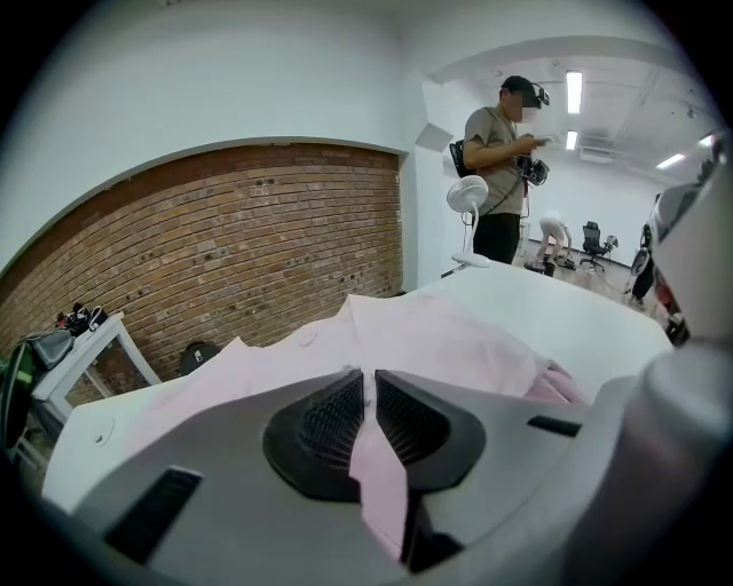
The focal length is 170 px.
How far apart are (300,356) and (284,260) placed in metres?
0.984

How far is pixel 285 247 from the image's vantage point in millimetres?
1029

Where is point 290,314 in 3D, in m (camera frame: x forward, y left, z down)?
(1.173, 0.553, 0.187)

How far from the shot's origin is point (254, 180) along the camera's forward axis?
0.794 meters

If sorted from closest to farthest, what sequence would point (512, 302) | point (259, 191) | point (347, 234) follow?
point (512, 302)
point (259, 191)
point (347, 234)

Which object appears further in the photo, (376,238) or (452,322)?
(376,238)

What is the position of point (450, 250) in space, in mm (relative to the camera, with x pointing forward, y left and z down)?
(2124, -1096, -503)

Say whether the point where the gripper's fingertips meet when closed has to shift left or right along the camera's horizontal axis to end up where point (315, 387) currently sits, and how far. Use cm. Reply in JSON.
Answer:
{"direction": "left", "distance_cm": 3.4}

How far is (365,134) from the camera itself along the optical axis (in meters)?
0.949

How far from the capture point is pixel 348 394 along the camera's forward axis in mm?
84

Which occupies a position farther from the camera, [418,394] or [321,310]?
[321,310]

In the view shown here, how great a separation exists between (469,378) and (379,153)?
5.100ft

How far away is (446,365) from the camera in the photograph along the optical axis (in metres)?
0.171

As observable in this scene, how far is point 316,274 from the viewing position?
47.53 inches

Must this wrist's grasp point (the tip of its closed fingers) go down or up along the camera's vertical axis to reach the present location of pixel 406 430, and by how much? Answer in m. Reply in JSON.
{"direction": "down", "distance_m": 0.018}

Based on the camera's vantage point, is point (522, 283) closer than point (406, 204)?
Yes

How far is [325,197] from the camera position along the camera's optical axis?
1073 mm

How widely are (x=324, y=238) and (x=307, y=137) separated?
2.127 ft

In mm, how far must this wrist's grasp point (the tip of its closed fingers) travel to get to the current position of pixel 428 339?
121

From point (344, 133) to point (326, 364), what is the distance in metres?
1.273

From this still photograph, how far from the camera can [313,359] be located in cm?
20.7

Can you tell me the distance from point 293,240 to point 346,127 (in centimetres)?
81.9

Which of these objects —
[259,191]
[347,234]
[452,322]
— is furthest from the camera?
[347,234]

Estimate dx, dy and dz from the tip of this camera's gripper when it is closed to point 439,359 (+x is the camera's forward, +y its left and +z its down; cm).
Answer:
(6.9, -7.3, 2.8)

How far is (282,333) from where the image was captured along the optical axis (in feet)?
3.862

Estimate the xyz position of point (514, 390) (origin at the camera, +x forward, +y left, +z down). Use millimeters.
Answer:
(122, -142, 99)

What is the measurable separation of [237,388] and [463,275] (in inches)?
19.95
